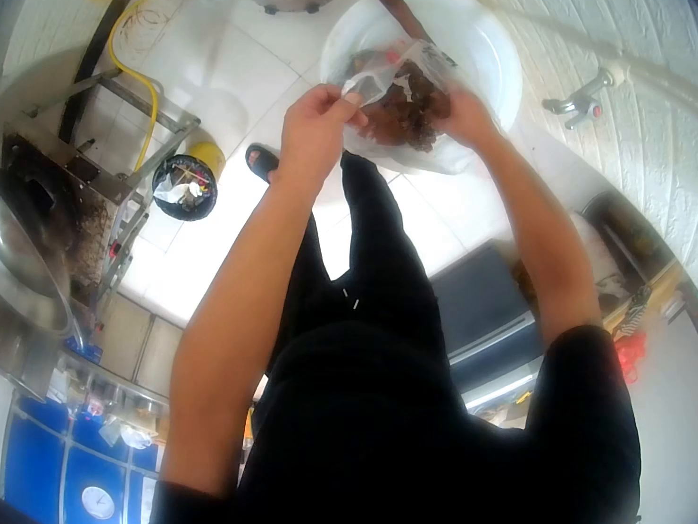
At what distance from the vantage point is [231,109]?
39.74 inches

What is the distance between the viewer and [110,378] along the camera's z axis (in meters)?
1.508

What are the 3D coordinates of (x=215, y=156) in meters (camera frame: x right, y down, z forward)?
(-0.598, -0.479, 1.140)

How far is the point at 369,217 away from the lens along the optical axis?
0.753 meters

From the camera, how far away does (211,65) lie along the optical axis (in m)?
0.857

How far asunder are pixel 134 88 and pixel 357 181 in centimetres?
102.4

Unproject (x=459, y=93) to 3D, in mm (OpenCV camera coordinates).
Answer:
(195, -296, 418)

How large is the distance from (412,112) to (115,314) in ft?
7.898

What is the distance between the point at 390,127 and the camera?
510mm

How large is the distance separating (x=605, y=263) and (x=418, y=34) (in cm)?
203.0

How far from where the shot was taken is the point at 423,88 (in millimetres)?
476

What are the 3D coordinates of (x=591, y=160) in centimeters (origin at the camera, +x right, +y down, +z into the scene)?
(64.8, -27.2, 53.0)

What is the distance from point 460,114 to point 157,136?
1.332m

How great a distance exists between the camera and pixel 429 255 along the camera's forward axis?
67.91 inches

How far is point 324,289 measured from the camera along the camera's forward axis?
600 mm

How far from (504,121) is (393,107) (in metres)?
0.344

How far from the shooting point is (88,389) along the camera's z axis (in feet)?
4.964
